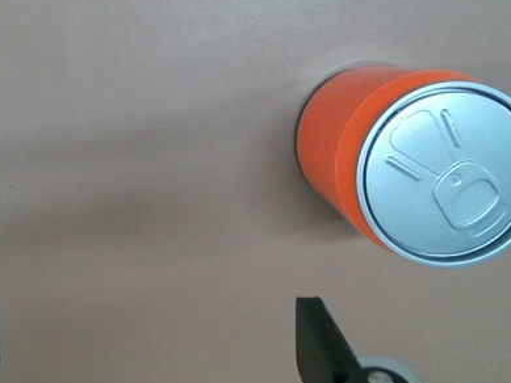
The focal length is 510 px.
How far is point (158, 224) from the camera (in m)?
0.657
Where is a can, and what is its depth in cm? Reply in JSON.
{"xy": [430, 159], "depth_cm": 43.7}
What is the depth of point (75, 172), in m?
0.649
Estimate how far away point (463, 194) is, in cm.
44.0
